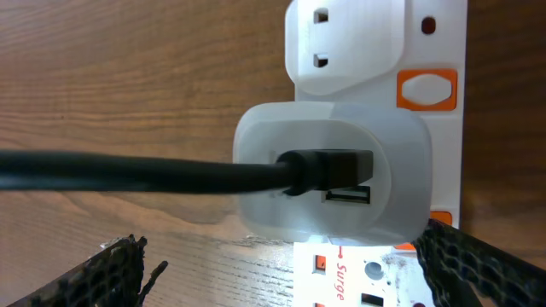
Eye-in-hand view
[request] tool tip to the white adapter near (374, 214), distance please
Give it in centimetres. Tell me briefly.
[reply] Around 3.7 centimeters to the white adapter near (374, 214).
